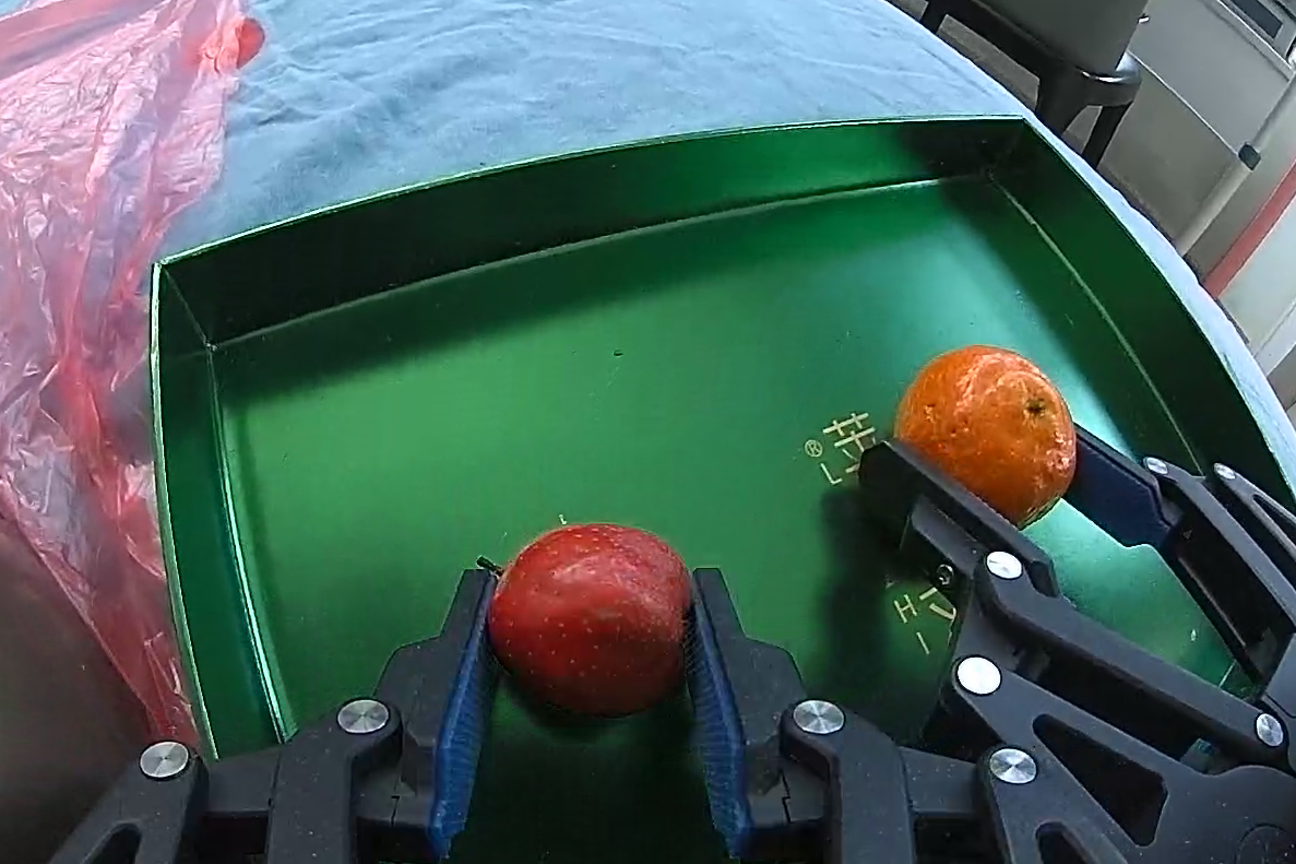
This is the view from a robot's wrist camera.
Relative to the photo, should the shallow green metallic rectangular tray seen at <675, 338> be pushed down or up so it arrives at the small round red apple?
down
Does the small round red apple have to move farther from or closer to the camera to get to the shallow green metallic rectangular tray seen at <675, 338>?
farther
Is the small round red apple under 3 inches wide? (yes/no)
yes
